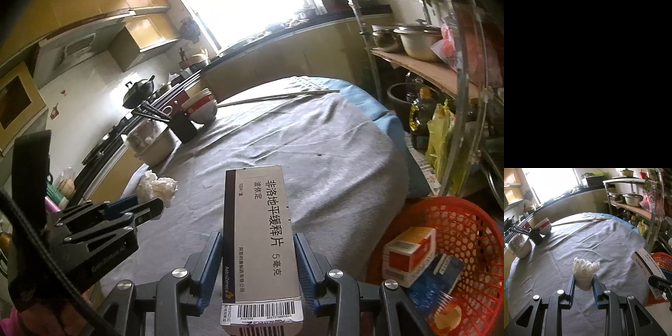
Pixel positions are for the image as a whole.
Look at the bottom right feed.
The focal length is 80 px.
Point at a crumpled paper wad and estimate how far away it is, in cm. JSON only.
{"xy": [584, 271], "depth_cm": 11.0}
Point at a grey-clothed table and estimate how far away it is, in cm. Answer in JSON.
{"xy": [595, 240], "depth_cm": 34.3}
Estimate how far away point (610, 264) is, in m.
0.249
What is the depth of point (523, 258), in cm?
44.7
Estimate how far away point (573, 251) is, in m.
0.340
